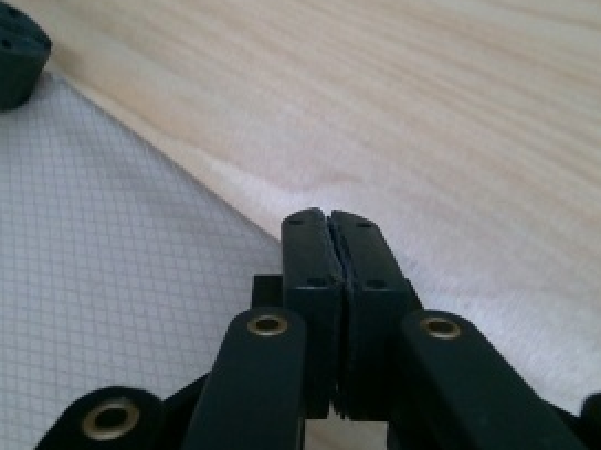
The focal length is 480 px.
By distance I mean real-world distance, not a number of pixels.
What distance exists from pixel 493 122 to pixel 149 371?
0.367 ft

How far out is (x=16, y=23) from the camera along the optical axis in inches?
5.21

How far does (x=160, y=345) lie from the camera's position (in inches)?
3.81

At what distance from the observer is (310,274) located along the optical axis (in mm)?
80

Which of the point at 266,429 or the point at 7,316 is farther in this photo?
the point at 7,316

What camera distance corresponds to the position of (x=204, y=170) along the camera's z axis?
0.443 feet

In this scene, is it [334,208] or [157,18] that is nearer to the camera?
[334,208]

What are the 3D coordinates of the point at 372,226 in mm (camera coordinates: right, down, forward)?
(14, 0, 97)

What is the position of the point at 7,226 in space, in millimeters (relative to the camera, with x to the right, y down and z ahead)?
(-80, 0, 128)

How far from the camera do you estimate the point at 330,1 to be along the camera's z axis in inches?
6.43

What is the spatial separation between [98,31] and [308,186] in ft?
0.315

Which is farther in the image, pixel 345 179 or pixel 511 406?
pixel 345 179

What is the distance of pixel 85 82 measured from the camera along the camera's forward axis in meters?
0.153

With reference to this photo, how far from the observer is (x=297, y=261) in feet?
0.277

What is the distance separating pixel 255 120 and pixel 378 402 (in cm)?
9.1

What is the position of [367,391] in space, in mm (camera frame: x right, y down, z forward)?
(11, 28, 79)

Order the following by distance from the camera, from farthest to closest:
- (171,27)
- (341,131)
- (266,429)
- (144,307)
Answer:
1. (171,27)
2. (341,131)
3. (144,307)
4. (266,429)

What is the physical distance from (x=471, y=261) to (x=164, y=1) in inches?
5.30

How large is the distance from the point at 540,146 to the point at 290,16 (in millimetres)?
88

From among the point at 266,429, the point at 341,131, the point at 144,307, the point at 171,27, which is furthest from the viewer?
the point at 171,27

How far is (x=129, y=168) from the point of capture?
5.32 inches

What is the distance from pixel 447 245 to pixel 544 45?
7.7 centimetres

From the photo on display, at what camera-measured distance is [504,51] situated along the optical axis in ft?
0.489
